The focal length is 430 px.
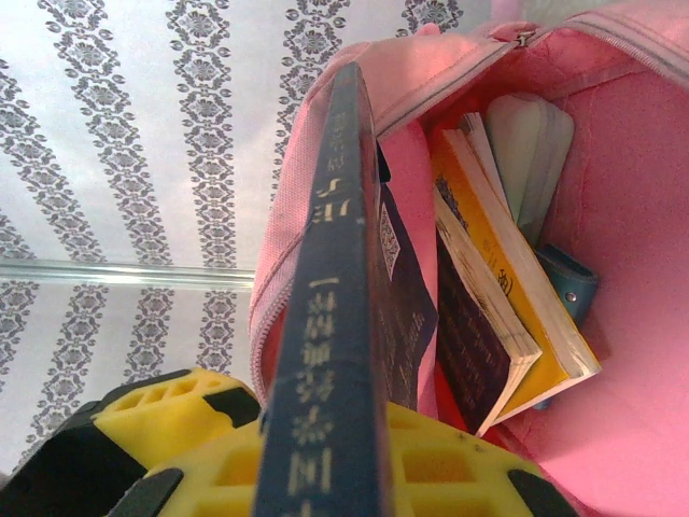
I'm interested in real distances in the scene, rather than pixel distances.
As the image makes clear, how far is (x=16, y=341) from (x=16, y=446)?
7.80 inches

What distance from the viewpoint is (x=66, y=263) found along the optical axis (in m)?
0.89

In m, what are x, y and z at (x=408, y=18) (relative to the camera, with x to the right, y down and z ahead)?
(0.075, -0.286, 0.492)

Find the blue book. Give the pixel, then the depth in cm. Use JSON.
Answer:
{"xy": [335, 270], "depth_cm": 7.2}

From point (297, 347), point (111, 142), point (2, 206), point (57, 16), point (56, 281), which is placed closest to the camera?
point (297, 347)

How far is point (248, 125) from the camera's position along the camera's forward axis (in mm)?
619

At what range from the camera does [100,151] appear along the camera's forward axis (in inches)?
25.49

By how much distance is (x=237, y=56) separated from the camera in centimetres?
52.4

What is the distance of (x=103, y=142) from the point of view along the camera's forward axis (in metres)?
0.63

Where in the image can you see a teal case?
(571, 284)

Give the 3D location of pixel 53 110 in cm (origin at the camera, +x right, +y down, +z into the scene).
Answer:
(-40.4, -21.1, 58.0)

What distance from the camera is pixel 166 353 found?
0.87 metres

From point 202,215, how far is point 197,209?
0.071 feet

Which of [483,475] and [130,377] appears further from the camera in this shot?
[130,377]

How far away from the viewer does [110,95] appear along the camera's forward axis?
0.56m

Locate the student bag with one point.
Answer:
(646, 345)

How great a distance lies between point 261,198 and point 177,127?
191 millimetres

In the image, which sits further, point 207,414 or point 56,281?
point 56,281

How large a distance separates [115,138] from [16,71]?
133mm

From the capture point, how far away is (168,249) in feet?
2.88
